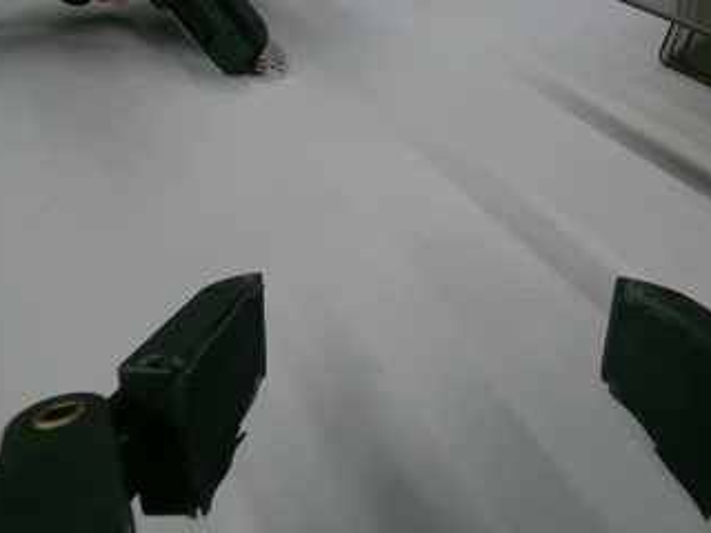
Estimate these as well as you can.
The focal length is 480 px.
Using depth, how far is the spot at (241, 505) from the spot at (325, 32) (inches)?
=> 9.6
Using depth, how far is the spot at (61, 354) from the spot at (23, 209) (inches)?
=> 3.3
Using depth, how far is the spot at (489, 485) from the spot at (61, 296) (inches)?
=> 6.1
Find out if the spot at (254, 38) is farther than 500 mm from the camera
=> no
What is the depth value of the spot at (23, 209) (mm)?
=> 209
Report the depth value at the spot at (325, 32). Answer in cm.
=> 27.4
